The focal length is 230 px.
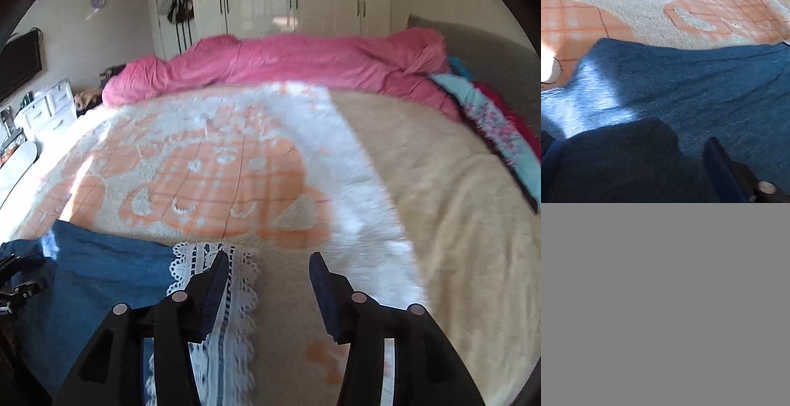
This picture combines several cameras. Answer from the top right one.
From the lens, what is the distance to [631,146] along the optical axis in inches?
4.85

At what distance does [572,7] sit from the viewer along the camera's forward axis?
0.208 m

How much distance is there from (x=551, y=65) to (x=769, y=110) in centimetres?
17.6

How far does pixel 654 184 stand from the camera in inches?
4.52

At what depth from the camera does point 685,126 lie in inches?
5.61

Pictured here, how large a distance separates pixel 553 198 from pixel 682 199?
0.066m

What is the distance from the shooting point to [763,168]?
0.454ft

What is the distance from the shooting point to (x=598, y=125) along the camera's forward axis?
12.2cm

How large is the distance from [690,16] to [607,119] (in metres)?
0.180

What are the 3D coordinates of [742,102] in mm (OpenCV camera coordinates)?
(60, 1, 170)

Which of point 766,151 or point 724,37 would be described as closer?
point 766,151

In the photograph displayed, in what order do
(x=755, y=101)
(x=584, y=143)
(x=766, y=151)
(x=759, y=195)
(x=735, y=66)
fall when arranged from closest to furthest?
(x=759, y=195) < (x=584, y=143) < (x=766, y=151) < (x=755, y=101) < (x=735, y=66)

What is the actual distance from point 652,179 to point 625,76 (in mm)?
67

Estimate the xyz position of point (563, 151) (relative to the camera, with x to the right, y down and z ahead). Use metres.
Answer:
(-0.052, 0.027, 0.107)

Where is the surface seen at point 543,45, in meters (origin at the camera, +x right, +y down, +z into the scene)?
(-0.101, -0.046, 0.165)

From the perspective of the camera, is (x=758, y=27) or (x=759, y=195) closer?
(x=759, y=195)

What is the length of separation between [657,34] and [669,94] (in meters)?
0.088

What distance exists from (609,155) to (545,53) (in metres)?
0.105

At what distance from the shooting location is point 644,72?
0.501 ft

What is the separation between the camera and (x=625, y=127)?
0.420 feet

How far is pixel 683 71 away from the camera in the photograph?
0.170 meters

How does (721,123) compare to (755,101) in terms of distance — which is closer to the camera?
(721,123)

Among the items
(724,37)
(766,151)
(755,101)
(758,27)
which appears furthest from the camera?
(758,27)
